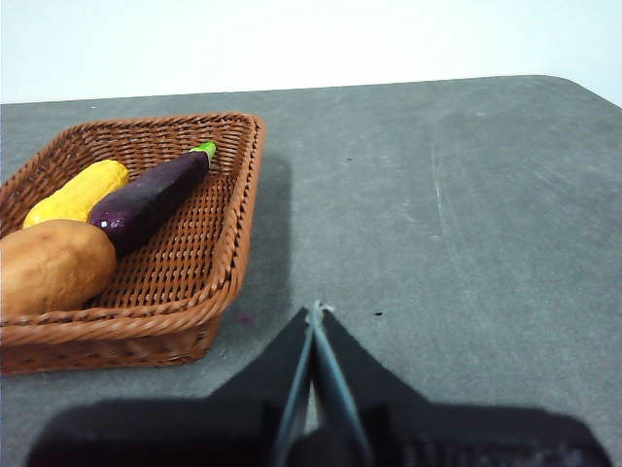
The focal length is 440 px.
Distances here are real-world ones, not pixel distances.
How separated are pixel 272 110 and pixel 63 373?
463 mm

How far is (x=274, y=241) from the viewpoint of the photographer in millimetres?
367

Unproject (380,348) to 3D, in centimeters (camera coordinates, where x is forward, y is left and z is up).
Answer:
(27.0, -3.8, -7.2)

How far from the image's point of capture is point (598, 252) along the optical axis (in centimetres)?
33.7

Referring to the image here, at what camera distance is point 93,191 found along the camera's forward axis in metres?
0.343

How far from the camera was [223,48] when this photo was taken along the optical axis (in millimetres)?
668

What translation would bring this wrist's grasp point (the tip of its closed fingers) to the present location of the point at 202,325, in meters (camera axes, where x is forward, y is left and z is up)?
(0.100, 0.062, -0.024)

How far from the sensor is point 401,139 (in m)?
0.528

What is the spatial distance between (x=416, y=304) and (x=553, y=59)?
1.909ft

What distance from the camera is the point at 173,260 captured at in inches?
13.04

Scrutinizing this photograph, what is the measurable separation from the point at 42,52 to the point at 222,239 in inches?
23.52

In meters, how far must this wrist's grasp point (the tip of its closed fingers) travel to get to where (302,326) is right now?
0.023

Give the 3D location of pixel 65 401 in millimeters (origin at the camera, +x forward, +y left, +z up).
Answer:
(248, 143, -96)

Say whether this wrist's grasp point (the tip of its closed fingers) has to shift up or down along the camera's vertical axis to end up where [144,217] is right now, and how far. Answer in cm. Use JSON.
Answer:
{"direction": "up", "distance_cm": 3.7}

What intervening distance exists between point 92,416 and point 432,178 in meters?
0.424

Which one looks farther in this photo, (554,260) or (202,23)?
(202,23)

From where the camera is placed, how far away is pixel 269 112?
0.629 meters

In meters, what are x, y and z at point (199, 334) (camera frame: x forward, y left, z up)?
(0.240, 0.065, -0.056)

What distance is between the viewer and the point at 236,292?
9.13 inches

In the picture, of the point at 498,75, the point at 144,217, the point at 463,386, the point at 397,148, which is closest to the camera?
the point at 463,386

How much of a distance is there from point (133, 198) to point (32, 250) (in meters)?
0.089

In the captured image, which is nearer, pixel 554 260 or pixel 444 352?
pixel 444 352

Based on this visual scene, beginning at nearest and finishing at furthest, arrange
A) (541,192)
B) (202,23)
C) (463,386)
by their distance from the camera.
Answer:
(463,386) < (541,192) < (202,23)

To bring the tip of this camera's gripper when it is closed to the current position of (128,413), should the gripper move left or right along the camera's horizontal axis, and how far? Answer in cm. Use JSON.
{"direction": "left", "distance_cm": 2.3}

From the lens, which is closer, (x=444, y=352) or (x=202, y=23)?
(x=444, y=352)

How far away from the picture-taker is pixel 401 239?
36.2 centimetres
